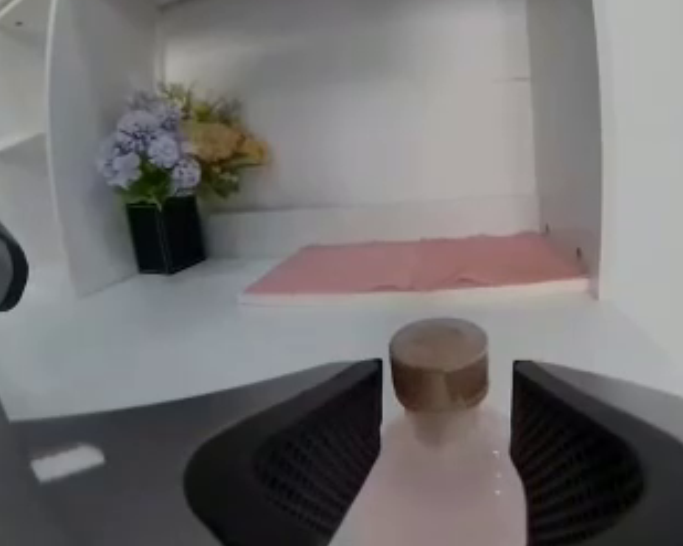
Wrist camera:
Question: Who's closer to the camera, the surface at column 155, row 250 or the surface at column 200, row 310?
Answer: The surface at column 200, row 310

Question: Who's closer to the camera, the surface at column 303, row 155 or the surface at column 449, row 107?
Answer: The surface at column 449, row 107

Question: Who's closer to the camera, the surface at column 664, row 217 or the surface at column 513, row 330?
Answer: The surface at column 513, row 330

